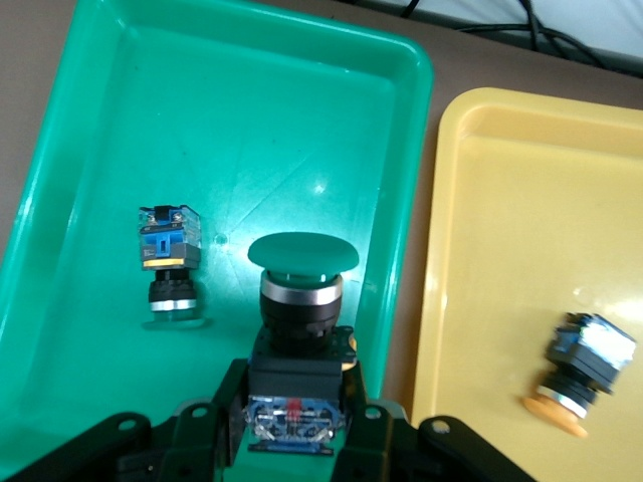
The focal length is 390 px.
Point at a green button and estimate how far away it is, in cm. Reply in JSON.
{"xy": [301, 263], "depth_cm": 13.2}
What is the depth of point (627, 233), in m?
0.301
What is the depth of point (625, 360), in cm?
26.1
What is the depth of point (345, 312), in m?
0.279
